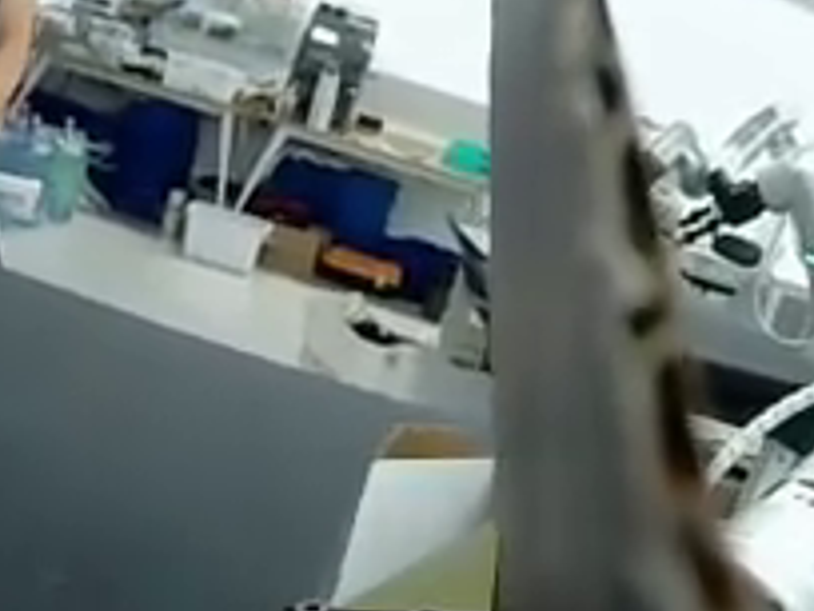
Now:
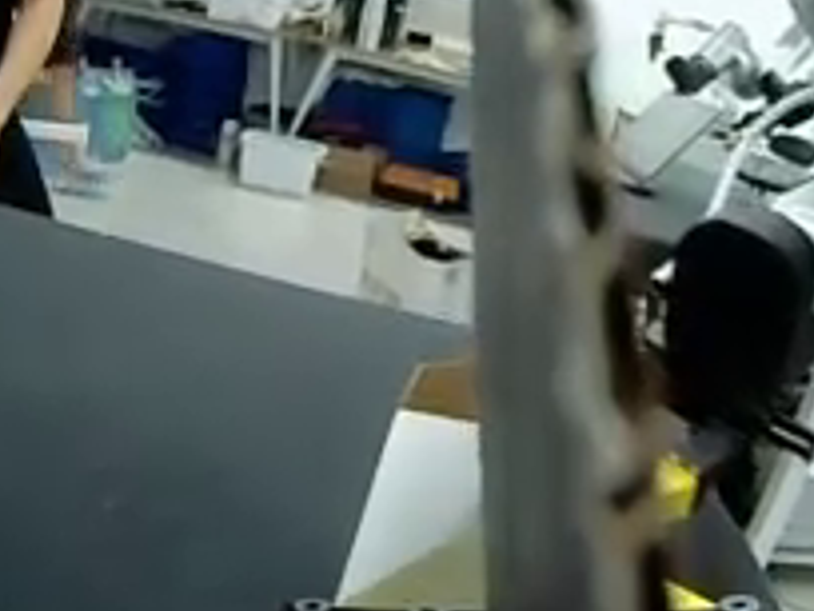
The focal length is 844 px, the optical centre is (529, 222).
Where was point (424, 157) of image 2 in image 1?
[368, 242]
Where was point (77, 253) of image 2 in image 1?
[32, 299]
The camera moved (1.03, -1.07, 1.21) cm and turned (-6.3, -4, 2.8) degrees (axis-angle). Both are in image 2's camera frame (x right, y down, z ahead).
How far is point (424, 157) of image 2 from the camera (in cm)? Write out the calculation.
In image 1: (368, 242)
Lens distortion: small
Without the rotation = (368, 242) rotated by (6.3, 4, -2.8) degrees = (427, 156)
Parallax in x = 427 − 424 = 3 px, too small to triangulate
Depth by eye ≈ 445.8 cm
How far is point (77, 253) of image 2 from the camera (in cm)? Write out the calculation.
In image 1: (32, 299)
Lens distortion: too large to triangulate
Depth by eye ≈ 62.5 cm
